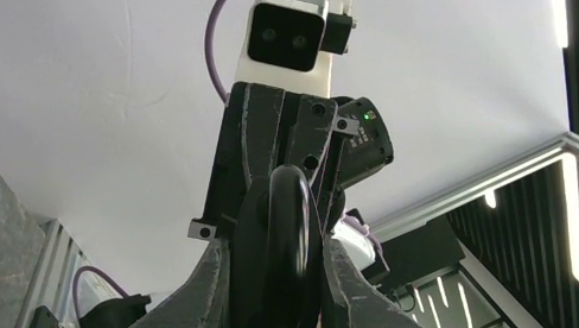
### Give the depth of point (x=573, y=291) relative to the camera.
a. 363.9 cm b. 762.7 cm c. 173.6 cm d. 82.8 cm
a.

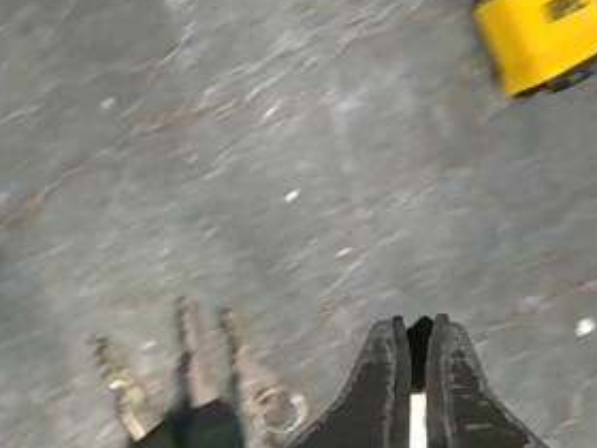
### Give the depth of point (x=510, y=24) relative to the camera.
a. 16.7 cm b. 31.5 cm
b.

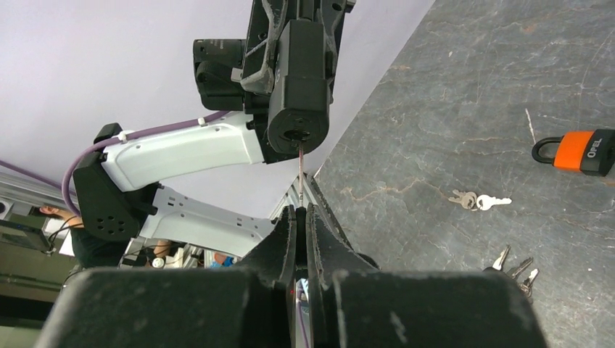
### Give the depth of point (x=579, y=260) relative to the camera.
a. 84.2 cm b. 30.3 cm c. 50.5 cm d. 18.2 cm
b.

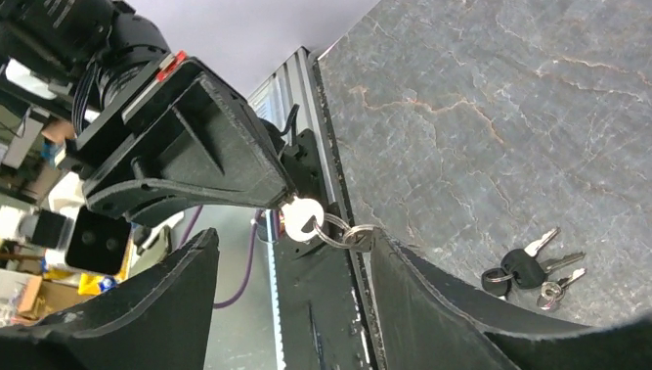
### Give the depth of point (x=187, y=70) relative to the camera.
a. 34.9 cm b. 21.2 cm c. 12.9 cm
b.

